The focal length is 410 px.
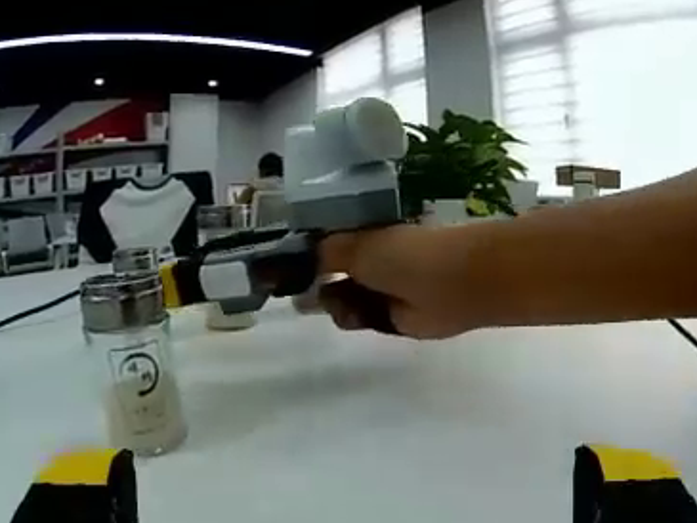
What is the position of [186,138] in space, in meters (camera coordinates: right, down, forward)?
(-2.099, -1.604, 4.726)

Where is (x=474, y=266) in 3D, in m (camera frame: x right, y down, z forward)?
(0.059, 0.002, 0.181)

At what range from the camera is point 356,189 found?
215 millimetres

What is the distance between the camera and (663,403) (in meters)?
0.181

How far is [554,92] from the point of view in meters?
2.150

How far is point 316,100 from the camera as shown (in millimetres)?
4330

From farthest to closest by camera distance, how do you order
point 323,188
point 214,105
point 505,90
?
1. point 214,105
2. point 505,90
3. point 323,188

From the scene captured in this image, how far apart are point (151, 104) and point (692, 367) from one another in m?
5.614

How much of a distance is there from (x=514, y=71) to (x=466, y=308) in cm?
275.5

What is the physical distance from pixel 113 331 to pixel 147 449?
0.204 feet

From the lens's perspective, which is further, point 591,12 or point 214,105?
point 214,105

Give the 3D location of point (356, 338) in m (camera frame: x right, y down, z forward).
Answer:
(0.007, 0.069, 0.352)

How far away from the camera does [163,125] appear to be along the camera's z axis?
4447 millimetres

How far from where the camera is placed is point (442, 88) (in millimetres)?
2849

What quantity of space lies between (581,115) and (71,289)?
8.450 ft

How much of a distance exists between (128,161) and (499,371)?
16.647ft

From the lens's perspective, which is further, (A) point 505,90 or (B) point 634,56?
(A) point 505,90

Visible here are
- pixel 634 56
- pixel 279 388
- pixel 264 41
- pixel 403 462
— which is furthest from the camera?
pixel 264 41

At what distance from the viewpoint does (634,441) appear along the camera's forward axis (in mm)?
152

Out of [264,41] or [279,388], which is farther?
[264,41]

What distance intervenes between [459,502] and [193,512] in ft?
0.354

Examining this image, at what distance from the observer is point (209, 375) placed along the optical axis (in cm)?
27.0

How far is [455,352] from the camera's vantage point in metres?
0.310
